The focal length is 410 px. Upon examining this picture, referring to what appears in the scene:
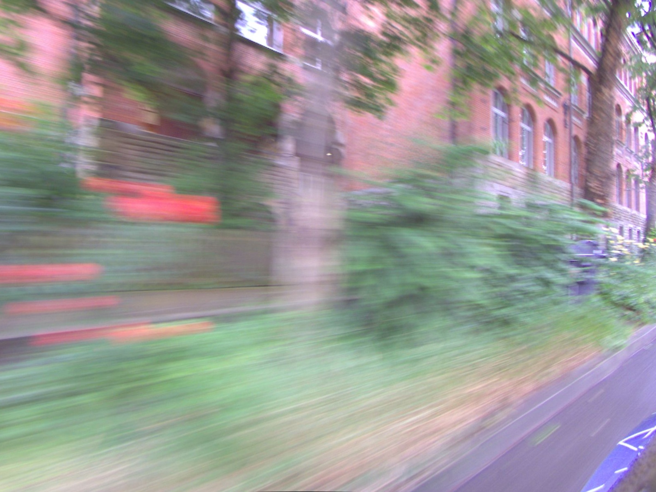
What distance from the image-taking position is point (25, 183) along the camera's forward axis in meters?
4.78

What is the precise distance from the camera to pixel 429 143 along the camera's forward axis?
371 cm

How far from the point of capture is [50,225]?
530 cm

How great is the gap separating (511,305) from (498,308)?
62cm

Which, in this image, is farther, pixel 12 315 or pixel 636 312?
pixel 636 312

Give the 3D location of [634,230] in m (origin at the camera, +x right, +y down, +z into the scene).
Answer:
(23.17, -1.16, 32.21)

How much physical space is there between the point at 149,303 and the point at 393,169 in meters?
4.15

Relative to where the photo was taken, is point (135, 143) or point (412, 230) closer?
point (412, 230)

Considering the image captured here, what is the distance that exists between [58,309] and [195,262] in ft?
6.87

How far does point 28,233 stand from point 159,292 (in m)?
1.90

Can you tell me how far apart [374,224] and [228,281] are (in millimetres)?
3652

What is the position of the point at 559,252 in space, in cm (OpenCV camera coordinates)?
(341, 9, 623)

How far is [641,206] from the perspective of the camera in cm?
3449

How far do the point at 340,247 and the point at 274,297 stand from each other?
3.94 meters

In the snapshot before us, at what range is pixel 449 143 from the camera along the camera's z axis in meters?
4.16

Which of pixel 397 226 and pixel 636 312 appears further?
pixel 636 312

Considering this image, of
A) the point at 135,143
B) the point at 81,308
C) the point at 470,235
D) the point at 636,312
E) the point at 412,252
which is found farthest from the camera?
the point at 135,143

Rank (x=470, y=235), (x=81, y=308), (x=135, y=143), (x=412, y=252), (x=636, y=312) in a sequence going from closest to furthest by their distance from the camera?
(x=412, y=252) < (x=470, y=235) < (x=81, y=308) < (x=636, y=312) < (x=135, y=143)

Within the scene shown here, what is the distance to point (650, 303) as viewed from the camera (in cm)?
817

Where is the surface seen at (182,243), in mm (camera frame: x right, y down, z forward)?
(-2878, -49, 7908)

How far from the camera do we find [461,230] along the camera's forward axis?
4786 mm

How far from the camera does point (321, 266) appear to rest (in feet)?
11.6

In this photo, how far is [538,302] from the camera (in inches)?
231
